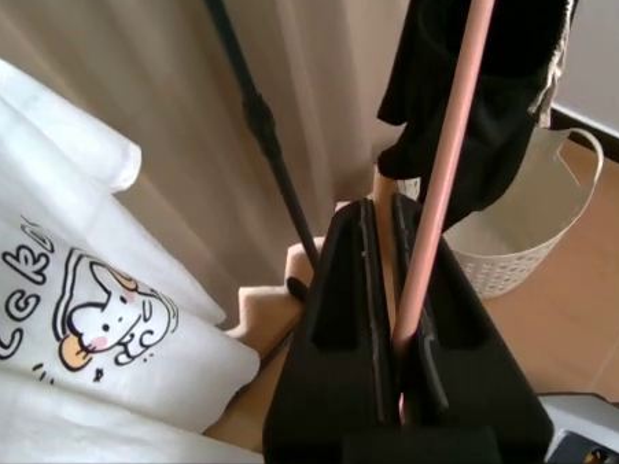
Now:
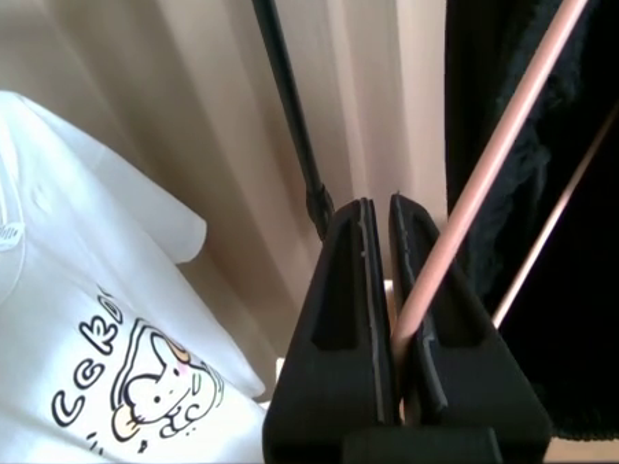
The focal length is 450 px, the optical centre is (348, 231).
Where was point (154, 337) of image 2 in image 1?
[93, 265]
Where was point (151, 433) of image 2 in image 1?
[105, 361]
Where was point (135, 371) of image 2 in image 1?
[76, 300]
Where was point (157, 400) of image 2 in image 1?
[105, 328]
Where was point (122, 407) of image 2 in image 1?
[68, 337]
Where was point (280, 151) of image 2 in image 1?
[214, 67]
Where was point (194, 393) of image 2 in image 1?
[146, 319]
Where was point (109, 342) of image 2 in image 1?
[40, 272]
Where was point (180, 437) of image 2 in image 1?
[137, 363]
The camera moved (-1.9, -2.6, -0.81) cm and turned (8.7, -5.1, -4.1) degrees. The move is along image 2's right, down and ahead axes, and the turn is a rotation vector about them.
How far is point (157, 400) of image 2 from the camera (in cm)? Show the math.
In image 1: (105, 328)
Lens distortion: small
With the camera's turn undone = (105, 328) rotated by (-8.7, 5.1, 4.1) degrees = (137, 380)
Disparity in x = 137 − 157 = -20 px
Pixels from centre = 137 − 348 = -211 px
Depth = (focal length × move right − pixels from centre × move ahead) / disparity = (450 × (-1.9) − (-211) × (-0.81)) / (-20) = (-855 − 170.91) / (-20) = -1025.91 / (-20) = 51.3 cm
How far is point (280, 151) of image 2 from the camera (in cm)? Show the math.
In image 1: (214, 67)
Lens distortion: small
With the camera's turn undone = (214, 67) rotated by (-8.7, 5.1, 4.1) degrees = (270, 136)
Disparity in y = 136 − 151 = -15 px
Pixels from centre = 136 − 231 = -95 px
Depth = (focal length × move down − pixels from centre × move ahead) / disparity = (450 × (-2.6) − (-95) × (-0.81)) / (-15) = (-1170 − 76.95) / (-15) = -1246.95 / (-15) = 83.1 cm
